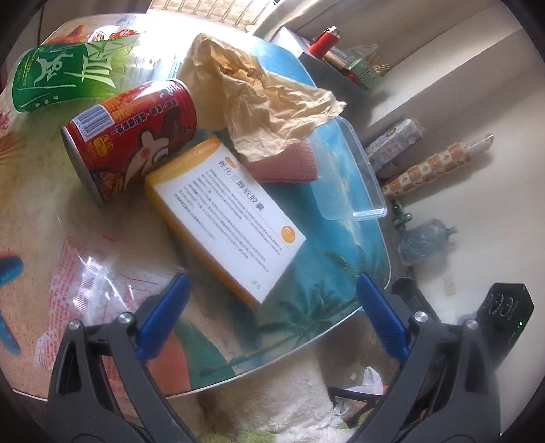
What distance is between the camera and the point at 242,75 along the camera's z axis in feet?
0.565

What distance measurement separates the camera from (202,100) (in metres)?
0.141

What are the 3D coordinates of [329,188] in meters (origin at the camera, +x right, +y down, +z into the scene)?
(0.073, -0.038, 0.272)

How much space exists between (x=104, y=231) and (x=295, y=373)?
211 mm

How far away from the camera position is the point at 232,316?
14.7 centimetres

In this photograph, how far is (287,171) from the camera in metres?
0.204

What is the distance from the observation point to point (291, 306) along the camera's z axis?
178 millimetres

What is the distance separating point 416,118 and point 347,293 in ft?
4.609

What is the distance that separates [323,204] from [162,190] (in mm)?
186

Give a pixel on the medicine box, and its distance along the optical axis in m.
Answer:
(225, 215), 0.138 m

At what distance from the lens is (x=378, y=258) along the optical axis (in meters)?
0.286

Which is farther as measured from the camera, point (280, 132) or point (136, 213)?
point (280, 132)

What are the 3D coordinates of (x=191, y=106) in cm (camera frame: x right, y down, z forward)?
(-5.7, -7.6, 12.1)

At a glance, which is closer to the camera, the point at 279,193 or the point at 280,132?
the point at 280,132

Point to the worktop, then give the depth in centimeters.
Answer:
[327, 239], 23.5 centimeters

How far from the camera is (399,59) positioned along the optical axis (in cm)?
88.0

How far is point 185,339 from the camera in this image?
121mm

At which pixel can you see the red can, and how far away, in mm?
(133, 136), 92 mm

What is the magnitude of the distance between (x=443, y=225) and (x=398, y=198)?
474mm

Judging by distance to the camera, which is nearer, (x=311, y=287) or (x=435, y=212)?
(x=311, y=287)
